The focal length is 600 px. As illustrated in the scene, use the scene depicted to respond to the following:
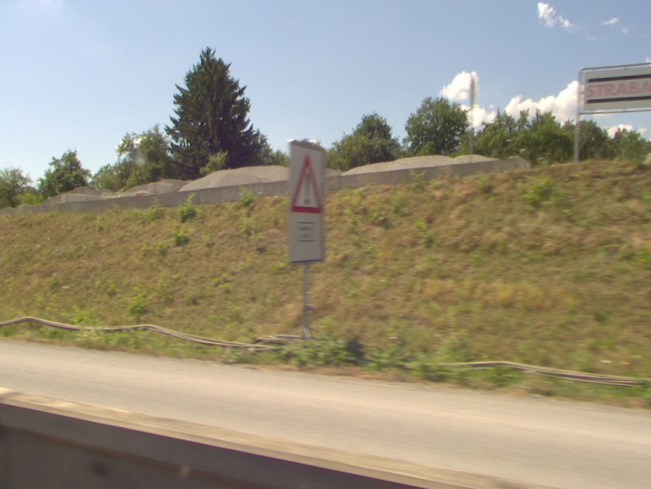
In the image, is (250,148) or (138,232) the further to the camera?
(250,148)

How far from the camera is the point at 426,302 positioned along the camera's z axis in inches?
482

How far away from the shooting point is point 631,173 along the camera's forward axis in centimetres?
1452

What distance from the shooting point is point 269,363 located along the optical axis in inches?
368

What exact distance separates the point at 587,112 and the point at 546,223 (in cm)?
496

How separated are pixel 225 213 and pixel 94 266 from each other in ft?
14.3

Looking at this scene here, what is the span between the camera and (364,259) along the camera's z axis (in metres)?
14.4

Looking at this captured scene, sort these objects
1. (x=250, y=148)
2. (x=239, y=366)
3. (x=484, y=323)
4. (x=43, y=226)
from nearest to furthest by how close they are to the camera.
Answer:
(x=239, y=366)
(x=484, y=323)
(x=43, y=226)
(x=250, y=148)

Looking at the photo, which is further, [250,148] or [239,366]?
[250,148]

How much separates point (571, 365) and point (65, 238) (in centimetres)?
1732

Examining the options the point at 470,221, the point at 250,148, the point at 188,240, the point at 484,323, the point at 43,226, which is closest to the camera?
the point at 484,323

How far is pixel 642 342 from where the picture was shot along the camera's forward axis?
9802 millimetres

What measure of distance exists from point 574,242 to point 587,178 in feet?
8.65

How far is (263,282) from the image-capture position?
14.7 meters

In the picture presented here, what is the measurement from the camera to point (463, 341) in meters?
10.1

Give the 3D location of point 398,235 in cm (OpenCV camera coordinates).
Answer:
(178, -20, 1504)

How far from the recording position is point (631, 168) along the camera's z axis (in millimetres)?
14680

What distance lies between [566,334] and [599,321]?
2.17 feet

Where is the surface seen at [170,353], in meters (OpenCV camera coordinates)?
(-2.71, 1.83, 10.31)

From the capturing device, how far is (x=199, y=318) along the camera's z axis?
13.9 m

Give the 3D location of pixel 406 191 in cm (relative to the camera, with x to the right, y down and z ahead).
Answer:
(217, -138, 1665)

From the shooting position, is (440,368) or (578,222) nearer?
(440,368)

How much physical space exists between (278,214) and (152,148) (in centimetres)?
6115
